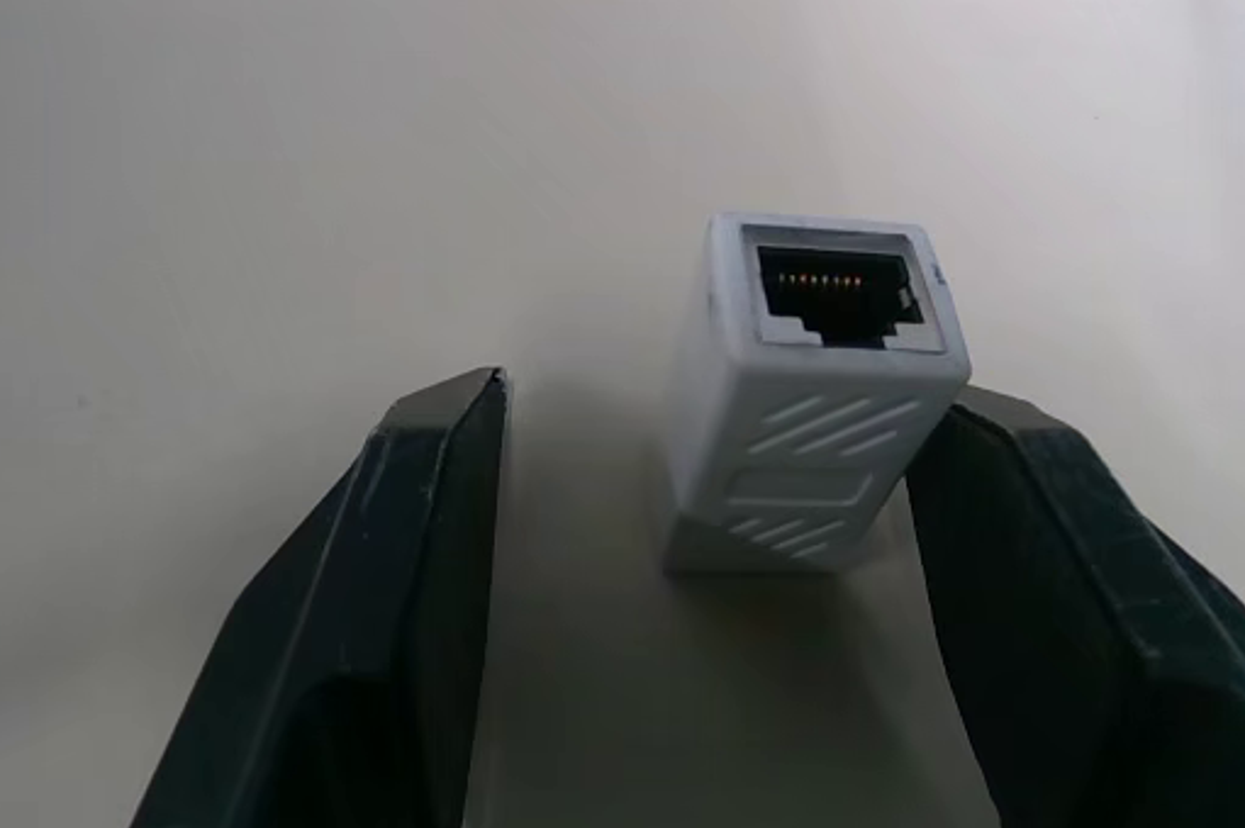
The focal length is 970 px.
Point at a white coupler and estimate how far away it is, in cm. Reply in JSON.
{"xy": [814, 395], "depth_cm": 8.2}
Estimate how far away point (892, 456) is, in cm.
8.8
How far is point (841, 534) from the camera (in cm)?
9.7
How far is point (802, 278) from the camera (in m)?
0.09
